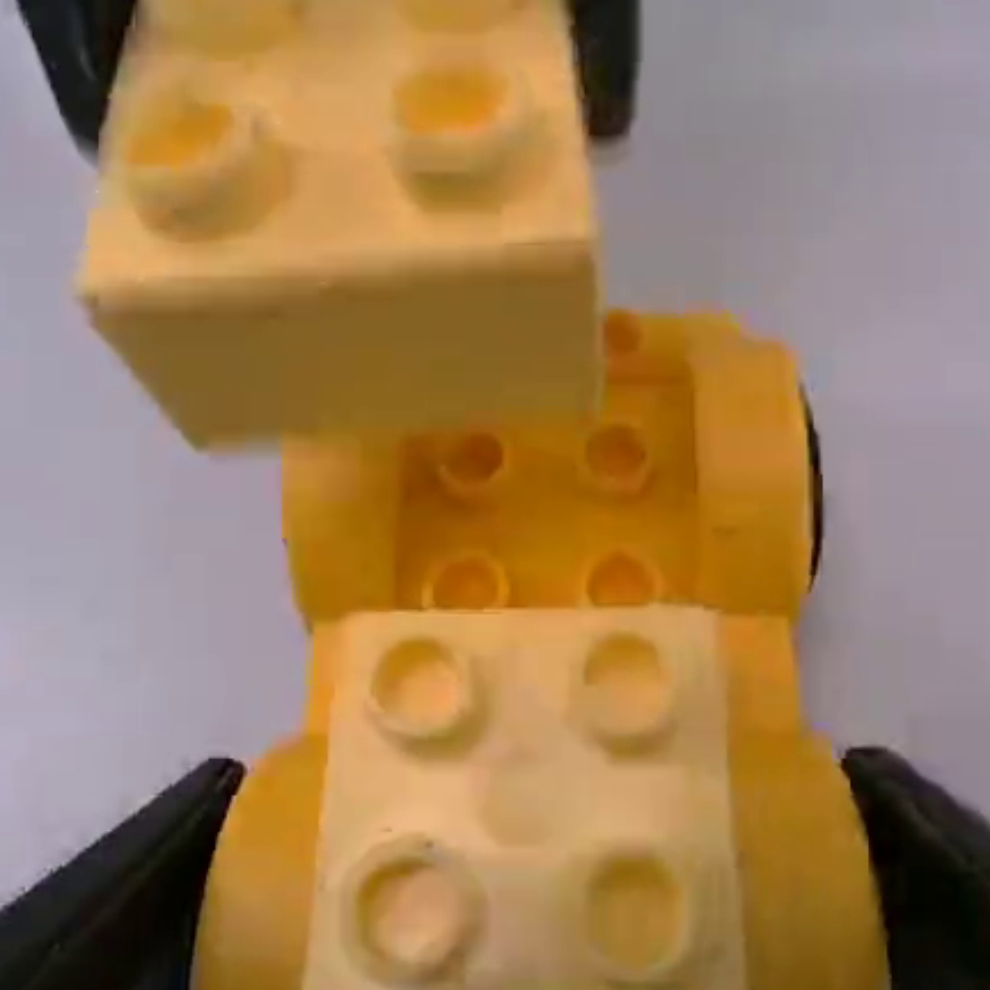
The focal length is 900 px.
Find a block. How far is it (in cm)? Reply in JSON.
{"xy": [342, 225], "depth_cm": 5.4}
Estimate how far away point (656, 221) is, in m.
0.155
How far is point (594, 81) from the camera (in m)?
0.067
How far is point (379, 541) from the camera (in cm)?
9.4
